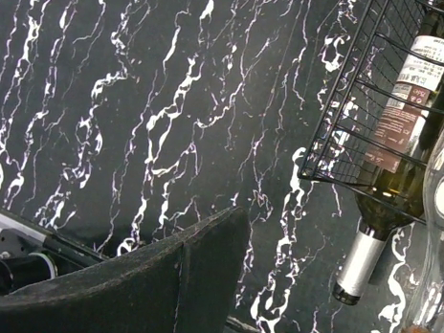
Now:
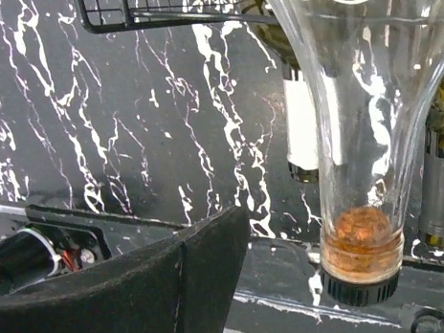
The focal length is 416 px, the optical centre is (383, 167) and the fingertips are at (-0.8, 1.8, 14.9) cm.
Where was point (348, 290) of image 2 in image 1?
out of view
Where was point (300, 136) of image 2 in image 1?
[353, 269]
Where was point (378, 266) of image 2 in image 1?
out of view
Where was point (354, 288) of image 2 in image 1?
out of view
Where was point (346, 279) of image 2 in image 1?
out of view
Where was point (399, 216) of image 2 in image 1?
out of view
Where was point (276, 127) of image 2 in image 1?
[320, 255]
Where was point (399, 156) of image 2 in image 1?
out of view
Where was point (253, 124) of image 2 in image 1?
[303, 246]
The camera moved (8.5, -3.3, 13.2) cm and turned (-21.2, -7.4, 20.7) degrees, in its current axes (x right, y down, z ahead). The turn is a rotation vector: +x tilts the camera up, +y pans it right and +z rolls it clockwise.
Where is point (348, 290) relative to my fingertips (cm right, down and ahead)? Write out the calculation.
Same point in image 1: out of view, so can't triangulate
Depth by eye ≈ 13.8 cm
Right of the camera = (x − centre x) × depth ÷ focal length = (348 − 383) × 13.8 ÷ 416 = -1.2 cm
Down from the camera = (y − centre y) × depth ÷ focal length = (290 − 167) × 13.8 ÷ 416 = 4.1 cm
Offset = (right, down, depth) − fingertips = (-1.2, 4.1, 13.8) − (-0.8, 1.8, 14.9) = (-0.4, 2.3, -1.1) cm
Between the fingers? maybe
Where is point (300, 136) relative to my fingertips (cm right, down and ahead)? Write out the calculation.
Same point in image 1: (353, 269)
Lens distortion: small
Corrected for the turn = (353, 269) rotated by (21.2, 7.4, -20.7) degrees = (416, 110)
Parallax in x = 416 − 300 = 116 px
Pixels from centre = 416 − 383 = 33 px
Depth = (focal length × move right − pixels from centre × move ahead) ÷ parallax = (416 × 8.5 − 33 × 13.2) ÷ 116 = (3536 − 435.6) ÷ 116 = 3100.4 ÷ 116 = 26.7 cm
Right of the camera = (x − centre x) × depth ÷ focal length = (300 − 383) × 26.7 ÷ 416 = -5.3 cm
Down from the camera = (y − centre y) × depth ÷ focal length = (136 − 167) × 26.7 ÷ 416 = -2.0 cm
Offset = (right, down, depth) − fingertips = (-5.3, -2.0, 26.7) − (-0.8, 1.8, 14.9) = (-4.5, -3.8, 11.8) cm
Between the fingers? no
